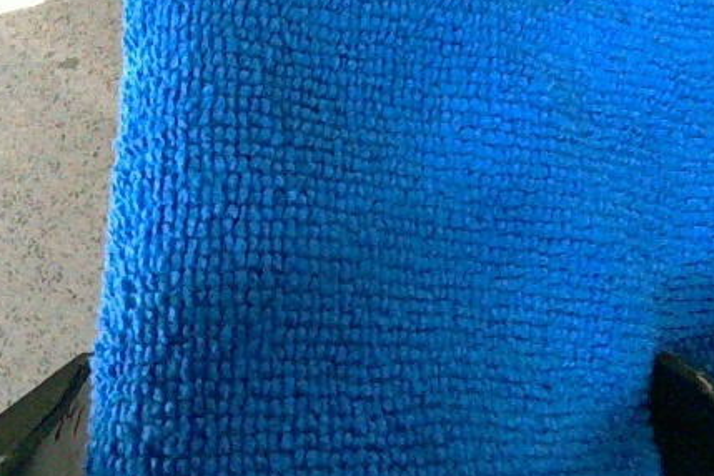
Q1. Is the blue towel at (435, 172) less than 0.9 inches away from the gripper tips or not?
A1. no

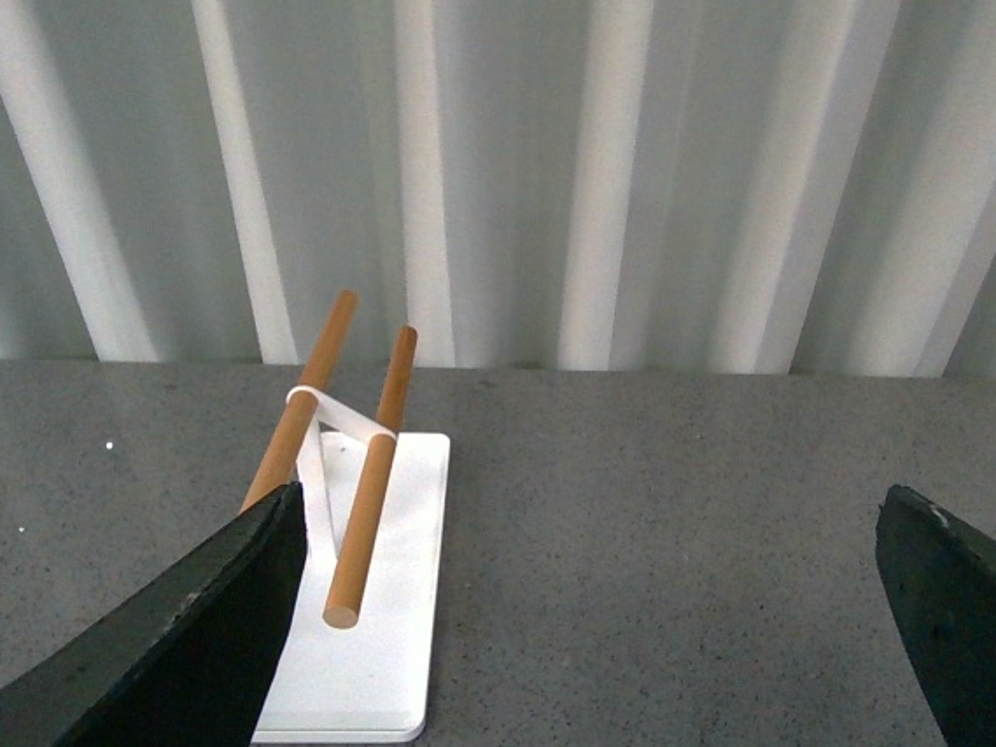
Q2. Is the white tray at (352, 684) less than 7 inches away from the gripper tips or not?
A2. no

